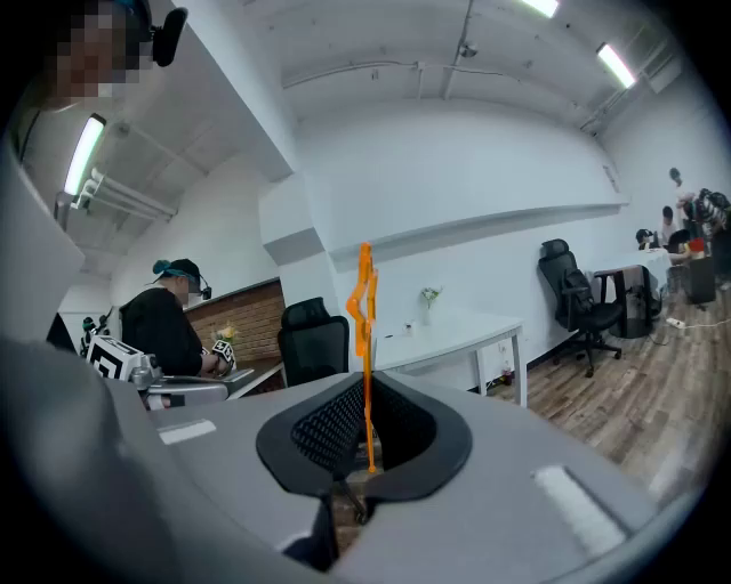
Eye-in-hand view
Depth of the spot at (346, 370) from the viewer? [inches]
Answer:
36.6 in
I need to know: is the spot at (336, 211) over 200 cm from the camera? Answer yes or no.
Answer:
no
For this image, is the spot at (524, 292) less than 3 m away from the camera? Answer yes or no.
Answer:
yes
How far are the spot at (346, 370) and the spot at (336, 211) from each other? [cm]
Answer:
113.1 cm
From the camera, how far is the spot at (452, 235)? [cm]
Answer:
133.7 cm
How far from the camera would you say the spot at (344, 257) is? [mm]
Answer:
1406 mm
